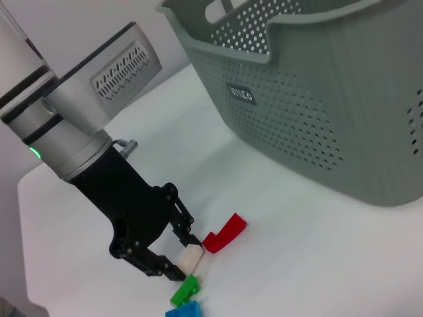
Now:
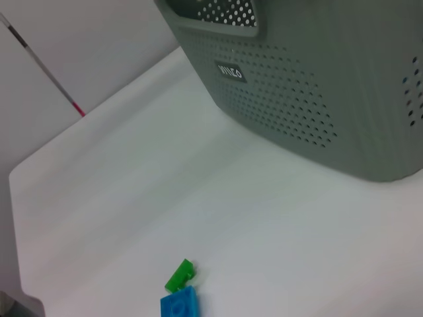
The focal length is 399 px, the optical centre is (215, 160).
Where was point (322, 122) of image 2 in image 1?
[328, 146]
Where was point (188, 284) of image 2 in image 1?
[192, 299]
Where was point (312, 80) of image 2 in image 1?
[321, 106]
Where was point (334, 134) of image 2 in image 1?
[340, 158]
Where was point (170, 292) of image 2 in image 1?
[174, 306]
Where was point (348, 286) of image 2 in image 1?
[350, 307]
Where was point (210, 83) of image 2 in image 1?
[220, 103]
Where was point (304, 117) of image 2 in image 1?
[311, 141]
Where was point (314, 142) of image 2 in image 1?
[320, 165]
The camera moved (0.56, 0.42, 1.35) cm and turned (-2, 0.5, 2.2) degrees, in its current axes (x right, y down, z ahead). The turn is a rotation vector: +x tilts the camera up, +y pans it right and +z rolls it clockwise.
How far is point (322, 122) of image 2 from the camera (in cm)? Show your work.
In image 1: (328, 146)
Lens distortion: small
Without the rotation = (328, 146) rotated by (2, -0.5, -2.2) degrees = (324, 128)
Disparity in y = 128 − 122 = 6 px, too small to triangulate
Depth by eye ≈ 34.8 cm
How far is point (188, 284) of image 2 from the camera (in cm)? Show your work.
In image 1: (192, 299)
Lens distortion: small
Without the rotation = (192, 299) rotated by (2, -0.5, -2.2) degrees = (194, 284)
Disparity in x = 194 − 188 = 6 px, too small to triangulate
Depth by eye ≈ 37.8 cm
